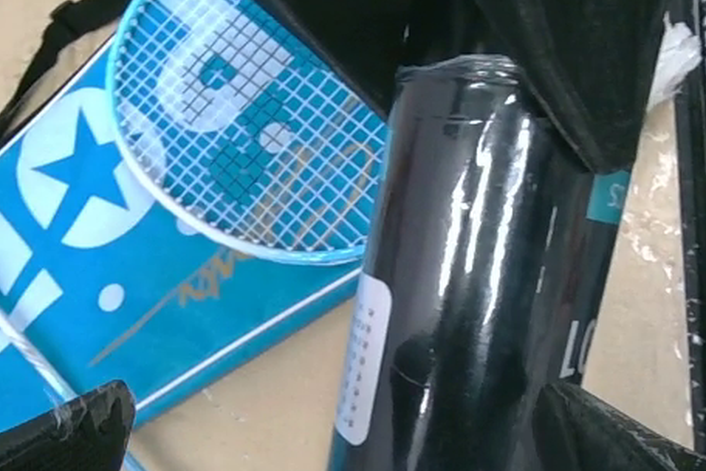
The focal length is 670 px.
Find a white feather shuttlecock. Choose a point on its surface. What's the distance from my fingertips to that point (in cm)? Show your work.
Where the fingertips would meet: at (346, 402), depth ≈ 14.8 cm
White feather shuttlecock: at (678, 50), depth ≈ 29.0 cm
Forward = object depth − fingertip depth = 29.0 − 14.8 = 14.2 cm
Right of the fingertips ≈ 13.8 cm
Down from the fingertips ≈ -13.0 cm
Total distance = √(forward² + right² + down²) = √(14.2² + 13.8² + (-13.0)²) = 23.7 cm
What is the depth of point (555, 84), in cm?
12.7
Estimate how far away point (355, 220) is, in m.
0.34
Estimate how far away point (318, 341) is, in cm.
34.8
